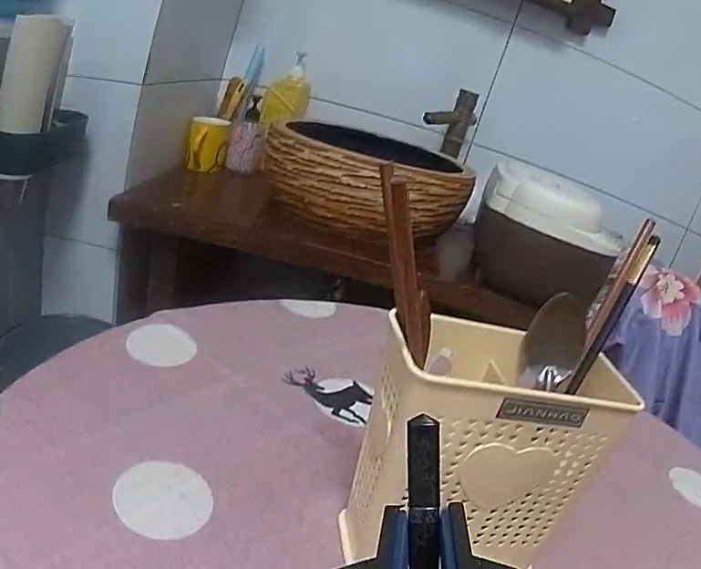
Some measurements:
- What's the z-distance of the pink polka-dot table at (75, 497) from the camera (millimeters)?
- 309 millimeters.
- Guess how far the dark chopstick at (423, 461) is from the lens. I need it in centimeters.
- 12 centimeters.
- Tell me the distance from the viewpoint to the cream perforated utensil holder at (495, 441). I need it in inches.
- 11 inches.
